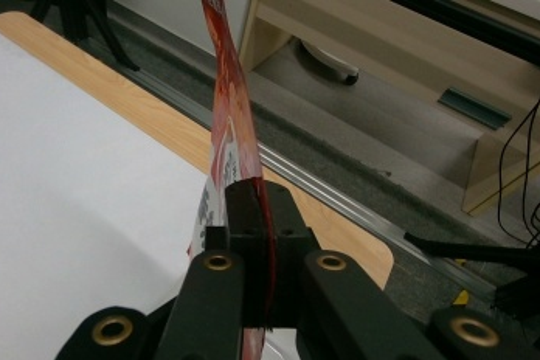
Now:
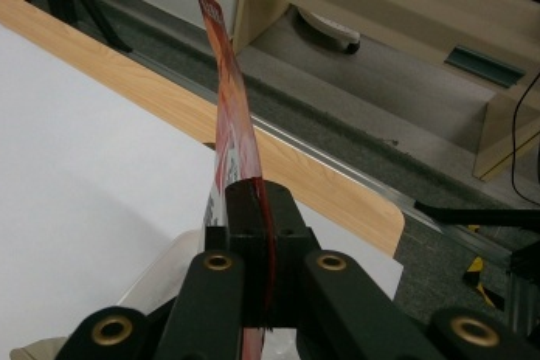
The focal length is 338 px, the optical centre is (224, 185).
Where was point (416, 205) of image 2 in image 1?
[406, 236]
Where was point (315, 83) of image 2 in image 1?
[314, 111]
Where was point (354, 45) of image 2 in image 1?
[353, 77]
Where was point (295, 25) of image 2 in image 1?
[297, 54]
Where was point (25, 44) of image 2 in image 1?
[48, 72]
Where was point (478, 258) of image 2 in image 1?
[464, 291]
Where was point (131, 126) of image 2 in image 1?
[144, 157]
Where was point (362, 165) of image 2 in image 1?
[356, 194]
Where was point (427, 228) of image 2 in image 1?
[416, 260]
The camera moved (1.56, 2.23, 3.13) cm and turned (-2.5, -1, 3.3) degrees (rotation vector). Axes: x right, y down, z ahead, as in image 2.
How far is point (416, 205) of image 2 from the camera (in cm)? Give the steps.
Match in image 1: (406, 236)
Lens distortion: small
Without the rotation = (406, 236) rotated by (2.5, 1, -3.3) degrees = (415, 211)
Parallax in y = 211 - 205 = 6 px, too small to triangulate
Depth by eye ≈ 117.6 cm
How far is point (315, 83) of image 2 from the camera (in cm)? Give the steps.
Match in image 1: (314, 111)
Lens distortion: small
Without the rotation = (314, 111) rotated by (2.5, 1, -3.3) degrees = (316, 90)
Parallax in y = 90 - 83 = 7 px, too small to triangulate
Depth by eye ≈ 152.2 cm
